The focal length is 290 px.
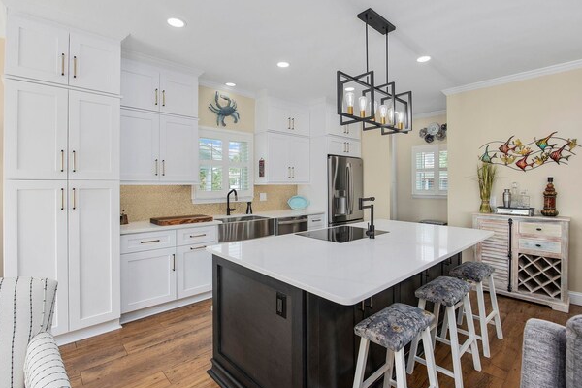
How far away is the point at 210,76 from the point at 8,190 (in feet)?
7.47

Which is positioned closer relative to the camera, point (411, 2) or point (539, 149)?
point (411, 2)

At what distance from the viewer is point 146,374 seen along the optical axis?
205cm

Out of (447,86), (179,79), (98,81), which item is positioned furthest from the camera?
(447,86)

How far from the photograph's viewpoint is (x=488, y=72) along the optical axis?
11.2ft

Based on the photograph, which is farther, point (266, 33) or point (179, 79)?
point (179, 79)

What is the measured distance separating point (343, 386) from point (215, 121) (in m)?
3.33

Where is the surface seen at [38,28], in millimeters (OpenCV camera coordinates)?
(-1946, -1275, 2234)

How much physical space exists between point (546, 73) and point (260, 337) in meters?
4.14

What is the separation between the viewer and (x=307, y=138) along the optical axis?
475 centimetres

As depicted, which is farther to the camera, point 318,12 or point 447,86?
point 447,86

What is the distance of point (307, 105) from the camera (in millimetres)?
4767

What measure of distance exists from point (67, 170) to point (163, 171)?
3.03 ft

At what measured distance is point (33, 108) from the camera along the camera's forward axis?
2239mm

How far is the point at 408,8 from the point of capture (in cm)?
216

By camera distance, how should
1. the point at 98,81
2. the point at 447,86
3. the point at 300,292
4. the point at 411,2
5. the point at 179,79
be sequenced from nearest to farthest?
the point at 300,292 < the point at 411,2 < the point at 98,81 < the point at 179,79 < the point at 447,86

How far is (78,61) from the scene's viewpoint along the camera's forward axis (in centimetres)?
241

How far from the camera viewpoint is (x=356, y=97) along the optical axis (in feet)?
14.3

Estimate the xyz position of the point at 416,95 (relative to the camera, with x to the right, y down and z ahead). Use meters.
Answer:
(1.86, -1.46, 4.30)

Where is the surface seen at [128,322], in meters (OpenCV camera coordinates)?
(-1.56, 1.23, 2.83)

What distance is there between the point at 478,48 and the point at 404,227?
1881 mm

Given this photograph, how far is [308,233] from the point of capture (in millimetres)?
2544

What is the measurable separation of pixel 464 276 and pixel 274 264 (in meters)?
1.70
